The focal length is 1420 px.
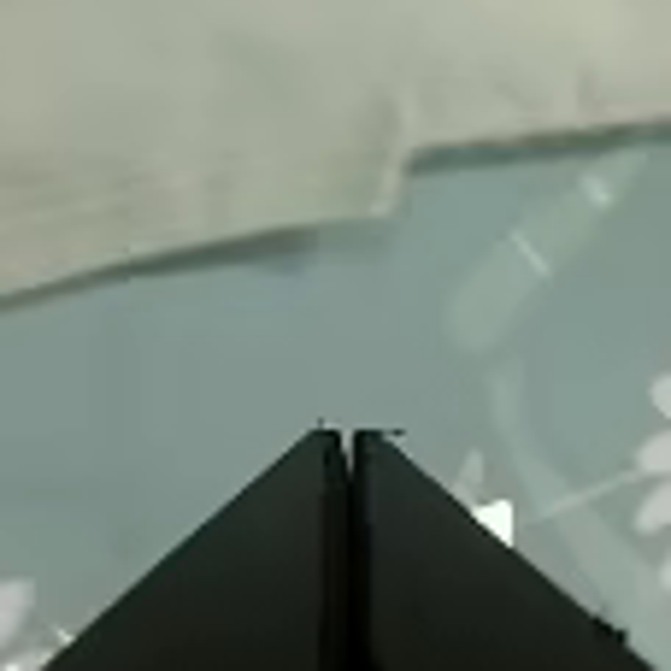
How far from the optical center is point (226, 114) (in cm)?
30.6

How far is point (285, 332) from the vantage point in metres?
0.330

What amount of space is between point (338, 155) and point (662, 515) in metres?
0.178

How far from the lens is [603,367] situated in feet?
1.327

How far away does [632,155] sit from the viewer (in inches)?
15.42

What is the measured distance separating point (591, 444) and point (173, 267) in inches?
6.16

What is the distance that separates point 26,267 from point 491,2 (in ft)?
0.447

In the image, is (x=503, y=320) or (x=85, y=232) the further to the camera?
(x=503, y=320)

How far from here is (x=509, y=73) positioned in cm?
35.5

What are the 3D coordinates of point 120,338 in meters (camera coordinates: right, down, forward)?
(-0.046, 0.001, 0.302)

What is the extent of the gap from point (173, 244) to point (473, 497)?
0.123 metres

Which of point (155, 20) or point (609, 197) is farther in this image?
point (609, 197)

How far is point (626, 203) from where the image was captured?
1.295 feet

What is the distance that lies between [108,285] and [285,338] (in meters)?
0.050

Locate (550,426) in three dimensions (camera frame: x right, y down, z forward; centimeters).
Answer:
(6.0, 2.5, 39.5)

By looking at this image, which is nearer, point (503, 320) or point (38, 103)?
point (38, 103)

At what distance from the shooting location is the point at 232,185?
31.1 cm

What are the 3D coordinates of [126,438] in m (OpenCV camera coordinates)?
(-0.045, 0.022, 0.309)

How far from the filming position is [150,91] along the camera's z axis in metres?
0.293

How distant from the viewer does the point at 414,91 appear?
0.337 m

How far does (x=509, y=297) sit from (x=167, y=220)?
0.109 meters
